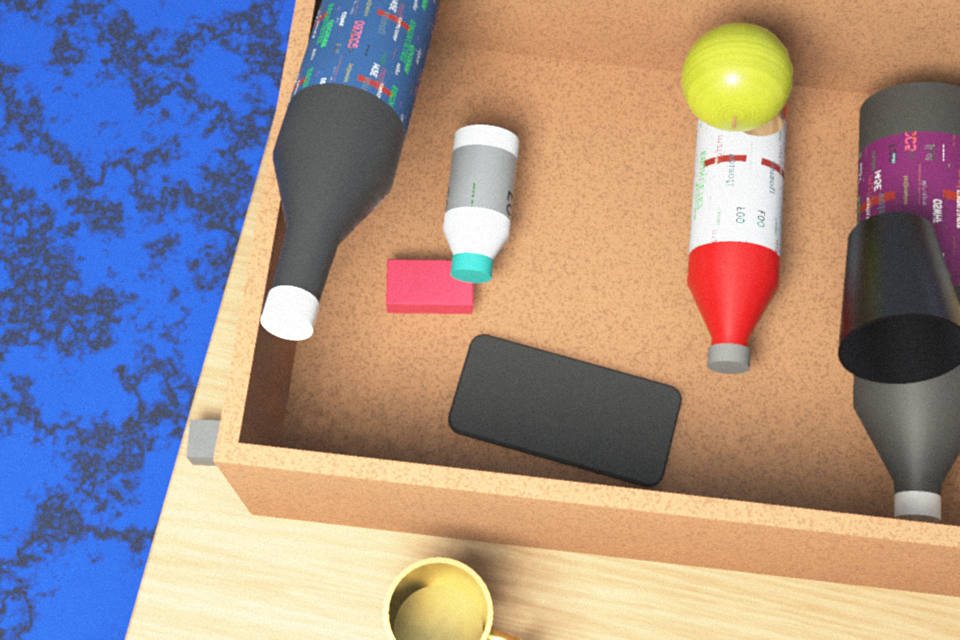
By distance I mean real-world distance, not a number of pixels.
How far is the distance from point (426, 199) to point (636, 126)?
17.5 centimetres

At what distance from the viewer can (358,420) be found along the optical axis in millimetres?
971

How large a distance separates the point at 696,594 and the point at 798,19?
41.9 centimetres

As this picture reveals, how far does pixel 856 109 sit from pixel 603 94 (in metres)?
0.200

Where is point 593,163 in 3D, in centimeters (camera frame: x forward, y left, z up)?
(104.2, -8.8, 12.1)

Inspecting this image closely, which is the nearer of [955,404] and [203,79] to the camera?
[955,404]

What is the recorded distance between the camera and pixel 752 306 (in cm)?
95.2

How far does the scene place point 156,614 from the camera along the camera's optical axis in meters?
0.926

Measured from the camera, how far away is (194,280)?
1.999 m

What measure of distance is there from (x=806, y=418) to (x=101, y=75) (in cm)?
146.6

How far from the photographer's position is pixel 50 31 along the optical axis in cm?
212.6

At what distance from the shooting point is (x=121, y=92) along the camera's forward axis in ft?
6.873

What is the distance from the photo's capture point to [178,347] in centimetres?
196.5

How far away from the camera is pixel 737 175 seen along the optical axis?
970mm

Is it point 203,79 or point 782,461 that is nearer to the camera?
point 782,461

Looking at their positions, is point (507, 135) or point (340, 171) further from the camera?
point (507, 135)

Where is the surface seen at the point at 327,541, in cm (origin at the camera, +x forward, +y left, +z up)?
(94.6, 10.7, -15.5)
